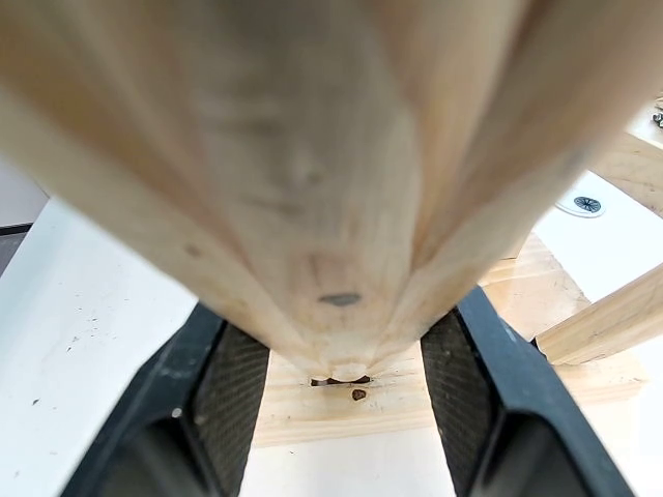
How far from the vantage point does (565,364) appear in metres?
0.191

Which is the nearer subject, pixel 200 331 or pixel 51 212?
pixel 200 331

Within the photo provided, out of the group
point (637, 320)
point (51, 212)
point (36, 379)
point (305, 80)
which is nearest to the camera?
point (305, 80)

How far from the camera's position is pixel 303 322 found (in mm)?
65

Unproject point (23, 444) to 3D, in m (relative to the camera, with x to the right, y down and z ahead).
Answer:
(-0.182, 0.108, 0.177)

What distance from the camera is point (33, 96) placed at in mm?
33

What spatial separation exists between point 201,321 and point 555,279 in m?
0.255

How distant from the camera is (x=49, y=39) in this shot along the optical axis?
3.1 centimetres

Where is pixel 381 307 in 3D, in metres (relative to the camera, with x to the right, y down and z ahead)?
(0.009, 0.010, 0.062)

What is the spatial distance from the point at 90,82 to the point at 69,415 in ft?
0.770

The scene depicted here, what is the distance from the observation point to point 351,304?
60 mm

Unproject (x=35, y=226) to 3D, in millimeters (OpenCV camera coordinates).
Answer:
(-301, -32, 310)

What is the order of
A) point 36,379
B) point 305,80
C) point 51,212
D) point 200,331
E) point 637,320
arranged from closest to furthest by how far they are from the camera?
point 305,80
point 200,331
point 637,320
point 36,379
point 51,212

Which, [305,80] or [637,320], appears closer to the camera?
[305,80]

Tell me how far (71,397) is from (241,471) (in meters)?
0.194

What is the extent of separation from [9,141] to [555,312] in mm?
259

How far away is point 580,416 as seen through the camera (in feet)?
0.169

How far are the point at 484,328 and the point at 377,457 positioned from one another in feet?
0.449

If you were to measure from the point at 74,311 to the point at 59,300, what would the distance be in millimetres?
21

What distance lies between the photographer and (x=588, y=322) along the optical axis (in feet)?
0.542

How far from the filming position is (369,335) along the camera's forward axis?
7.0 cm

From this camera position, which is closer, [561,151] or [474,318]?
[561,151]

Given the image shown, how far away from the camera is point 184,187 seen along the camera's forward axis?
4.2 cm
